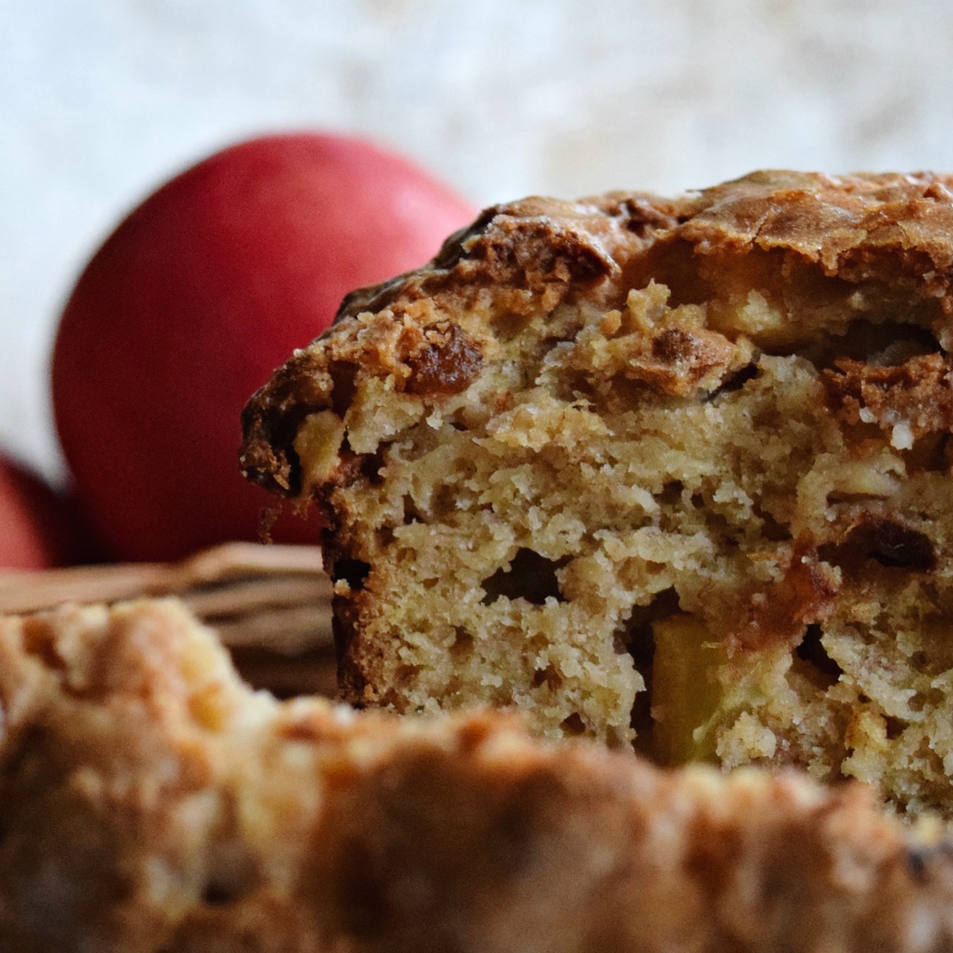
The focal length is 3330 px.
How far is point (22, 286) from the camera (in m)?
0.624
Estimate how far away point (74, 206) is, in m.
0.626
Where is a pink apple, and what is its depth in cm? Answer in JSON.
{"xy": [221, 325], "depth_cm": 48.8}
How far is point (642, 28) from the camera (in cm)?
66.0
